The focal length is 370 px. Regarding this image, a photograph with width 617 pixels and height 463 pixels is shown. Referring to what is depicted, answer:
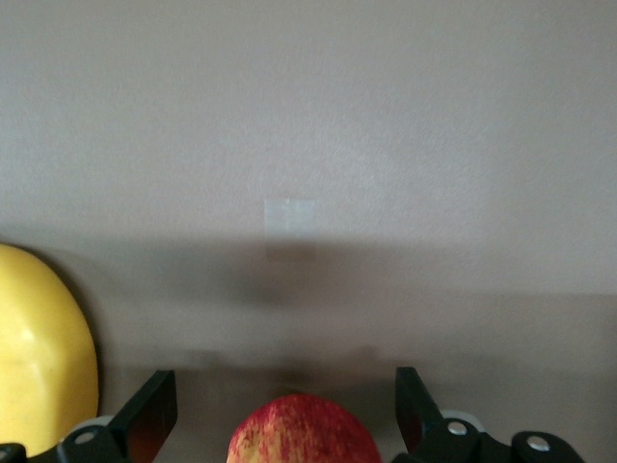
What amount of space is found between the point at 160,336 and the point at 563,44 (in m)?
0.23

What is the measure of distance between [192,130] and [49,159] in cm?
6.9

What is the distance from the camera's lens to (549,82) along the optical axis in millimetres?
173

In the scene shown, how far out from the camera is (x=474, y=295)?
0.584 ft

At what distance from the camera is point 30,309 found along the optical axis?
150 millimetres

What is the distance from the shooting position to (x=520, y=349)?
0.588ft

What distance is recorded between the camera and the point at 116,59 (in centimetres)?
17.2

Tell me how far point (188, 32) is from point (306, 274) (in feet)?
0.41

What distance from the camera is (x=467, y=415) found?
0.17m

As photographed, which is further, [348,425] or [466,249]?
[466,249]

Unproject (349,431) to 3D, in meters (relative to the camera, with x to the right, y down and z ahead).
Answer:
(0.015, 0.080, 0.151)

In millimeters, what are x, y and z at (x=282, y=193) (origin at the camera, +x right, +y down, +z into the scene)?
(-13, -20, 175)

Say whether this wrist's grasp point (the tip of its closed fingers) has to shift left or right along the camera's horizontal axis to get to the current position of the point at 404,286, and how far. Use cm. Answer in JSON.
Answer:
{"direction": "right", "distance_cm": 5.4}

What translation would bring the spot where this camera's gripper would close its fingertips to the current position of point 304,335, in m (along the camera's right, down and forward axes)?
(0.007, -0.015, 0.014)

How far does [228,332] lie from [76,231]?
8.6 centimetres

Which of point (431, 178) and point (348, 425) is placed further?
point (431, 178)

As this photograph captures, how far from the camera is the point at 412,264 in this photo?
177mm

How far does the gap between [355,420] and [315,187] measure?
10.5 centimetres

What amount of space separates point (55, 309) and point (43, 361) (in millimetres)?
21

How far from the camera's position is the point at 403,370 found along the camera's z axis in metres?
0.14

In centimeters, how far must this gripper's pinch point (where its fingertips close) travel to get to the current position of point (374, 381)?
4.4

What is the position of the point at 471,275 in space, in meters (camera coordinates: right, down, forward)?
(0.076, 0.019, 0.177)

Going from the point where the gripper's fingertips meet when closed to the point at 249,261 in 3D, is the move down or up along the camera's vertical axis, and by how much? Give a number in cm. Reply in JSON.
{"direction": "up", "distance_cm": 5.0}

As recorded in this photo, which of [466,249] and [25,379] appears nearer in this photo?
[25,379]

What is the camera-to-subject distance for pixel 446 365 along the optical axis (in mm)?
179
